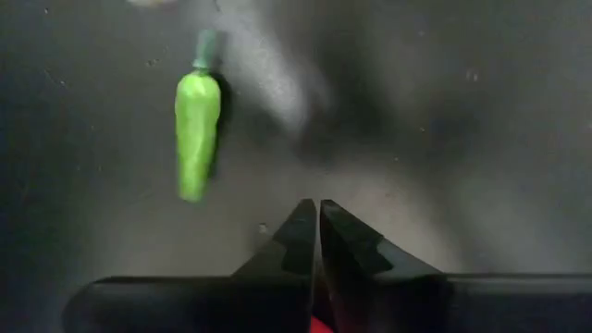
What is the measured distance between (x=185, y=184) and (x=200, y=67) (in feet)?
0.163

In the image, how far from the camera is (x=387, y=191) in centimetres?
13.1

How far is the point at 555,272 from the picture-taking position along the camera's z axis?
133mm

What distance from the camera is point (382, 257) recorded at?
65 mm

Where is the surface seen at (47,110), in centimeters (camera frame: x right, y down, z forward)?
(-11.6, -2.6, 14.0)

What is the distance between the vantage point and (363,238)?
0.245ft

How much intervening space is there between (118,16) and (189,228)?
99 mm

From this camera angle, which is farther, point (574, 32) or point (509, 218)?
point (509, 218)

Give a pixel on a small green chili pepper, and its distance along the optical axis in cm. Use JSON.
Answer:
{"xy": [197, 129], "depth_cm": 11.8}

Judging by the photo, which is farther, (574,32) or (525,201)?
(525,201)

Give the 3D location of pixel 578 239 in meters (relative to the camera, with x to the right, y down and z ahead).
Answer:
(0.122, 0.031, 0.127)

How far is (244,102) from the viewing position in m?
0.126

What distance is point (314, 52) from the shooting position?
0.116 m

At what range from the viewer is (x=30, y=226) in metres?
0.166

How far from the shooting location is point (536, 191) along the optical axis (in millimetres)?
123

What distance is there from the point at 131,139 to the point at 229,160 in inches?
1.88

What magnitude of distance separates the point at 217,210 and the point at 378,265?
0.100m
